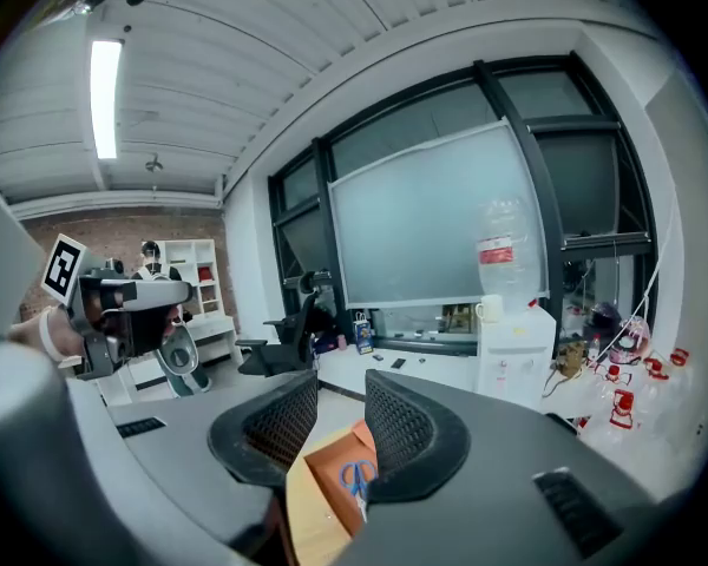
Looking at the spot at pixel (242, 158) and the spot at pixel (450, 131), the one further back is the spot at pixel (242, 158).
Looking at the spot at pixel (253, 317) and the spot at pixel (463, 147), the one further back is the spot at pixel (253, 317).
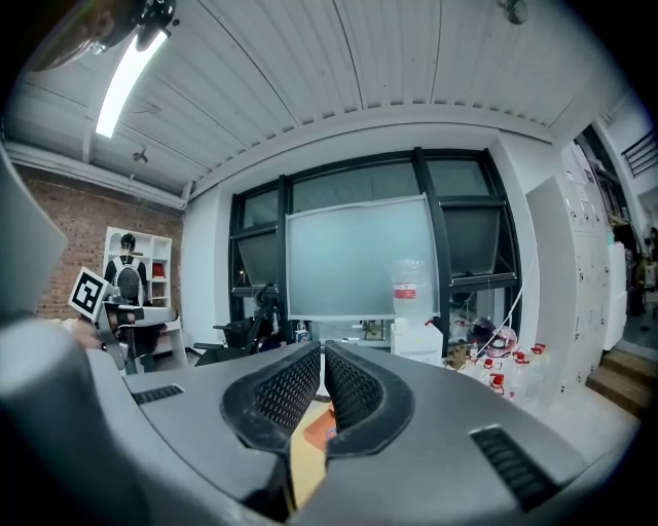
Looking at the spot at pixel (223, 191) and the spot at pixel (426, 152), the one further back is the spot at pixel (223, 191).
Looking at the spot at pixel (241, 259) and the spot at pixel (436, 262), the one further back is the spot at pixel (241, 259).
